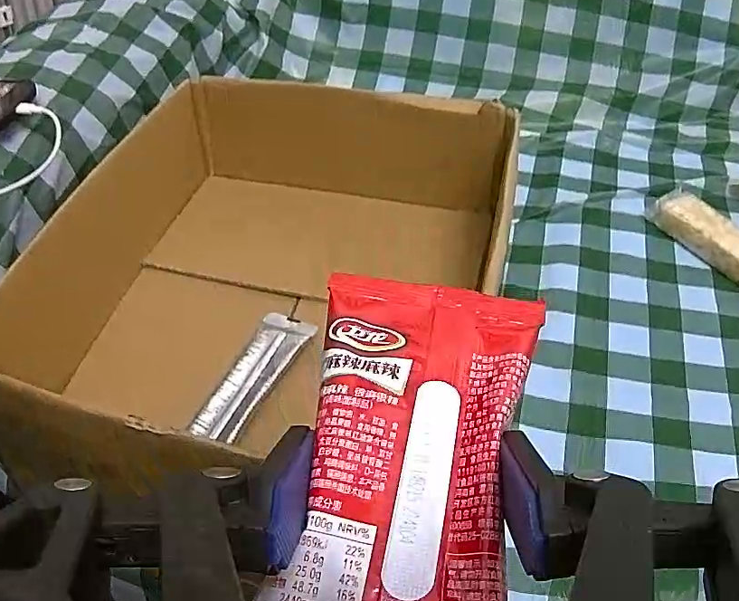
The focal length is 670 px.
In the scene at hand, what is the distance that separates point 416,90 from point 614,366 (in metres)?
0.425

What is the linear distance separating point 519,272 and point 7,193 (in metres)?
0.400

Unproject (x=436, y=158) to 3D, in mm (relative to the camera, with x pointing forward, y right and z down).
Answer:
(525, 52, -111)

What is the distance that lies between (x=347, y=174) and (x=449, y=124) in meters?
0.102

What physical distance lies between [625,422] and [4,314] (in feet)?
1.289

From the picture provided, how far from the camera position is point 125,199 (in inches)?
18.62

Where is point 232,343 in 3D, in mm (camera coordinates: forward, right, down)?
(454, -93, 29)

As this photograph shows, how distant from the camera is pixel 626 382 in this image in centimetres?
44.4

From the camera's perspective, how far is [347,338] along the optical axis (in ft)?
0.511

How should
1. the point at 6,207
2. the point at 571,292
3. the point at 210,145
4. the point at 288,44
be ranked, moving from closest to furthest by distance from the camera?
1. the point at 6,207
2. the point at 571,292
3. the point at 210,145
4. the point at 288,44

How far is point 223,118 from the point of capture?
0.553 meters

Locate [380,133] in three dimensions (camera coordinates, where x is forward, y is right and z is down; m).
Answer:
(0.525, 0.008, -0.131)

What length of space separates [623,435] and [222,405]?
253 mm

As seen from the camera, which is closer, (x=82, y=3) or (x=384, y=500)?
(x=384, y=500)

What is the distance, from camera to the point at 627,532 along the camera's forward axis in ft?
0.253

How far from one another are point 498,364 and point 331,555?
0.059 m

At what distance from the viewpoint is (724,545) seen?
7.6cm

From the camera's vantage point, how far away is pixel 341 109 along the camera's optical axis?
0.520 m

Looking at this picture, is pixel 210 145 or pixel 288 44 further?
pixel 288 44

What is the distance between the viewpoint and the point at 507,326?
16.1 centimetres

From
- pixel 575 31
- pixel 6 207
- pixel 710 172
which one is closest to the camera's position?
pixel 6 207

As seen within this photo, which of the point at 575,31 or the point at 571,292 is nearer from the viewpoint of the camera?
the point at 571,292

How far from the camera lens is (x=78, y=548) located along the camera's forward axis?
0.243 ft
